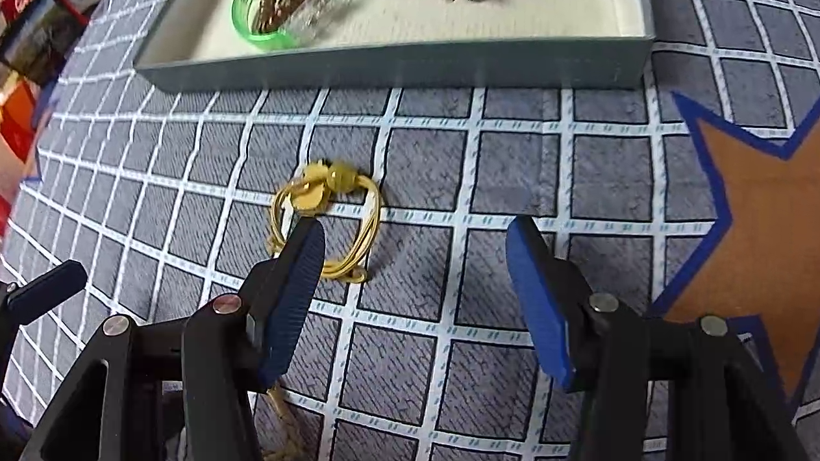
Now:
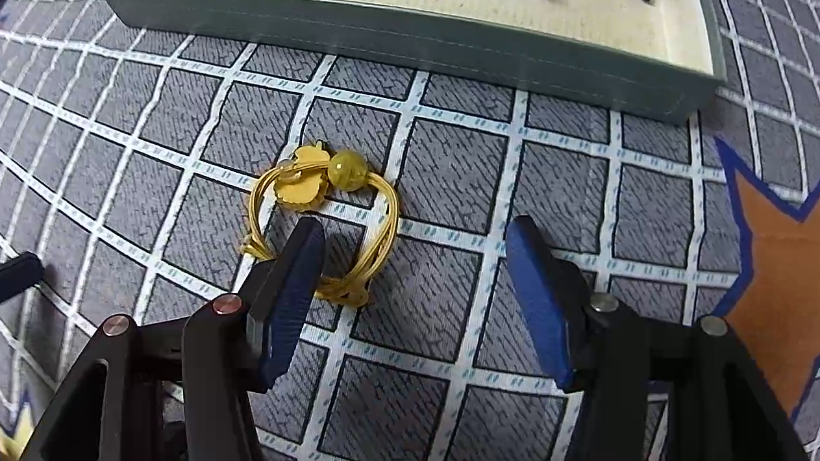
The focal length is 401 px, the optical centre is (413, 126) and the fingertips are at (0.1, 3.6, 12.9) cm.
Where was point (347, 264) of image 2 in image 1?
[349, 250]
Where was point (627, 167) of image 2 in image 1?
[580, 137]
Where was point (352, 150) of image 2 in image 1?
[344, 162]
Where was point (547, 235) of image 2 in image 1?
[508, 207]
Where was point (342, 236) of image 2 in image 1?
[344, 229]
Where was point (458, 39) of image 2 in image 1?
[420, 57]
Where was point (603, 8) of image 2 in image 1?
out of view
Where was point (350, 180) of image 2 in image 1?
[343, 184]
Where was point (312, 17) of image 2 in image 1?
[306, 63]
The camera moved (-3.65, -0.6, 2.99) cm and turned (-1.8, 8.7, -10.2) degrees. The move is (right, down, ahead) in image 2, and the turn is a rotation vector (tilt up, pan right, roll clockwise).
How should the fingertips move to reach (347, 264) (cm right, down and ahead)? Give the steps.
Same point in image 1: (349, 250)
Lens distortion: small
With the camera's turn undone = (349, 250) rotated by (1.8, -8.7, 10.2) degrees = (265, 222)
Disparity in x = 265 - 347 = -82 px
Pixels from centre = 265 - 413 = -148 px
Depth = (focal length × move right - pixels from centre × move ahead) / disparity = (401 × (-3.65) - (-148) × 2.99) / (-82) = (-1463.65 - (-442.52)) / (-82) = -1021.13 / (-82) = 12.5 cm
Right of the camera ≈ -2.2 cm
Down from the camera ≈ 4.5 cm
Offset = (right, down, depth) - fingertips = (-2.2, 4.5, 12.5) - (0.1, 3.6, 12.9) = (-2.3, 0.9, -0.4) cm
Between the fingers? maybe
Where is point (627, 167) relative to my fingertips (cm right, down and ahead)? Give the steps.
Same point in image 1: (580, 137)
Lens distortion: too large to triangulate
Depth ≈ 13.3 cm
Right of the camera ≈ 8.0 cm
Down from the camera ≈ 1.5 cm
Offset = (right, down, depth) - fingertips = (8.0, 1.5, 13.3) - (0.1, 3.6, 12.9) = (7.9, -2.1, 0.4) cm
Between the fingers? no
